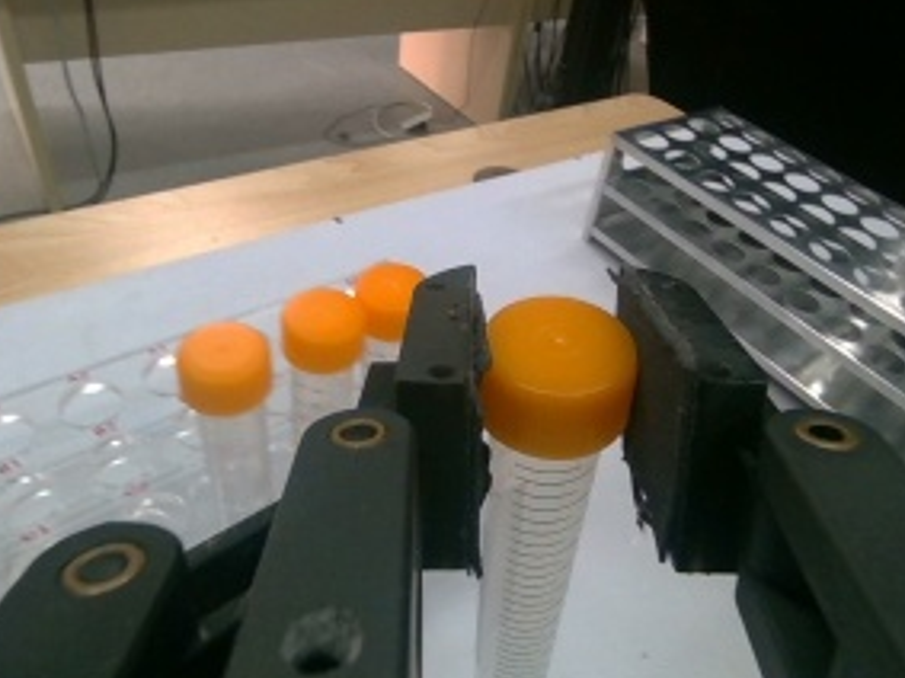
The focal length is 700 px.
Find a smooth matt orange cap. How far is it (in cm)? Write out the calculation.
Pixel: (324, 321)
Endpoints: (322, 289), (322, 372)
Apparent span = 372 − 289 = 83 px
Real span ≈ 2.1 cm
Distance = focal length × real span / apparent span = 700 × 2.1 / 83 = 17.7 cm
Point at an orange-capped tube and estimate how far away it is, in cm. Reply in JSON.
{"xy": [558, 382], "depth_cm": 9.3}
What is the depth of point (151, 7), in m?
1.307
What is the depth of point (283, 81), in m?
2.128
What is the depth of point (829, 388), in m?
0.330
